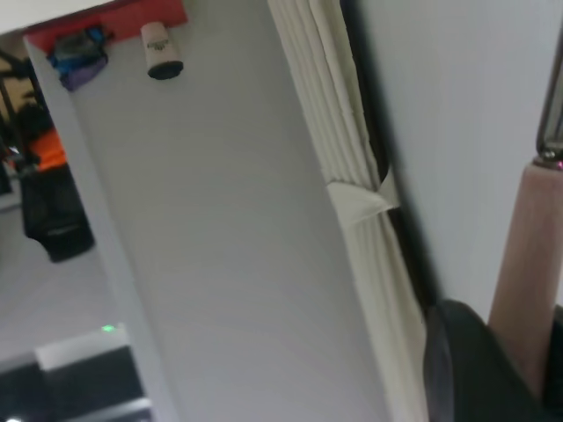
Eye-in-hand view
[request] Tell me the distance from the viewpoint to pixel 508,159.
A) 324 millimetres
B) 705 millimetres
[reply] B
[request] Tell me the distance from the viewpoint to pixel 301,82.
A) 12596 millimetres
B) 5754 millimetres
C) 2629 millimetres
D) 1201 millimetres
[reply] D
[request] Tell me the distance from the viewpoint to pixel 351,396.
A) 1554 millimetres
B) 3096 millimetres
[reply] A
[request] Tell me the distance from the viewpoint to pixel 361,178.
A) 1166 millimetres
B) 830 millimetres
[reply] A
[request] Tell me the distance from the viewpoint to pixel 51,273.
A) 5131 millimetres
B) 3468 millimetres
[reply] B
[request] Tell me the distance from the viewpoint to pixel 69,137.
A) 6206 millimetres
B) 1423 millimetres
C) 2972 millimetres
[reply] B
